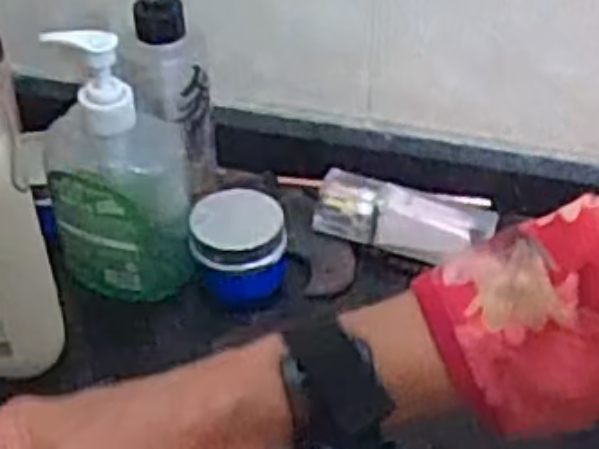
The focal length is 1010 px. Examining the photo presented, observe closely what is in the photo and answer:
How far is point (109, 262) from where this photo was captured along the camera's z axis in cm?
64.1

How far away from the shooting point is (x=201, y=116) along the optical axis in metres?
0.65

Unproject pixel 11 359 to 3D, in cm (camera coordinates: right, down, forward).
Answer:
(-16.2, 7.7, 59.1)

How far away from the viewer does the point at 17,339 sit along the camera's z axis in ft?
1.90

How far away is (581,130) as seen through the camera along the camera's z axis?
0.68 metres

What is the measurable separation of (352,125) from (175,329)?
0.631ft

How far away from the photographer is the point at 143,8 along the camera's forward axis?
0.61 meters

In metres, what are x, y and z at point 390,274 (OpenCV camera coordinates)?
(0.062, 0.034, 0.674)

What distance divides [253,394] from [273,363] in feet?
0.05

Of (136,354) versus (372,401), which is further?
(136,354)

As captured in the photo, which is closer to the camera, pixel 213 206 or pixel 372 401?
pixel 372 401

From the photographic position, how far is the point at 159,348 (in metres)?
0.65

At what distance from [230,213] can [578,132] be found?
244 millimetres

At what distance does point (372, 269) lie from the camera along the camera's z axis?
67.5cm

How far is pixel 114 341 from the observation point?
2.122ft

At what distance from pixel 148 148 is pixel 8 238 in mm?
110

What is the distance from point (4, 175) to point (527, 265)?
0.879 ft

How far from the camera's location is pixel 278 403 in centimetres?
39.7

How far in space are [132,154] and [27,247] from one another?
9.1 centimetres

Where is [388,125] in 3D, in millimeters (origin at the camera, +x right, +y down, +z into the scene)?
(63, -70, 707)
